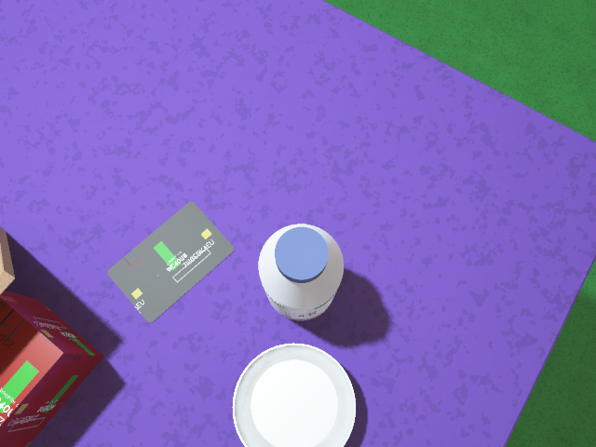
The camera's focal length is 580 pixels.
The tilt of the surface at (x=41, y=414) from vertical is 0°.
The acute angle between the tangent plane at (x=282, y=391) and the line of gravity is 90°.
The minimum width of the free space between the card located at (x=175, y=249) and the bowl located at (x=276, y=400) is 3.0 in.
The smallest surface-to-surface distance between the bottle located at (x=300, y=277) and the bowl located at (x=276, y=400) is 0.7 in.
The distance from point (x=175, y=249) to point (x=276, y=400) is 5.4 in.
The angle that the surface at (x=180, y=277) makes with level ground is 0°.
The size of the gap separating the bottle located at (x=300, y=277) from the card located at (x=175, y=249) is 1.3 in.
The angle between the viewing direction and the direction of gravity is 14°.
